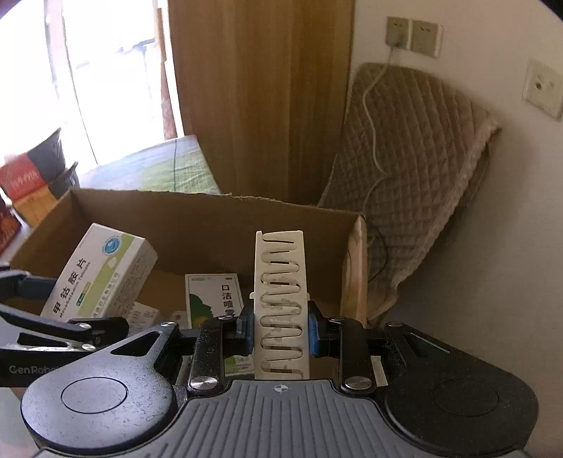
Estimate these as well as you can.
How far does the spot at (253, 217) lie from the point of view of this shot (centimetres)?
The depth is 21.4 centimetres.
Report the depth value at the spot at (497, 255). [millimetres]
Close to 423 millimetres.
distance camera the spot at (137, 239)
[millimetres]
Somewhere near 174 millimetres.
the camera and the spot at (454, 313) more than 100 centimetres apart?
nope
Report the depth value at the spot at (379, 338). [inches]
Estimated at 3.3 inches.
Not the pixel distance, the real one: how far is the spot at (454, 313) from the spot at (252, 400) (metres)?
Roughly 0.729 metres.
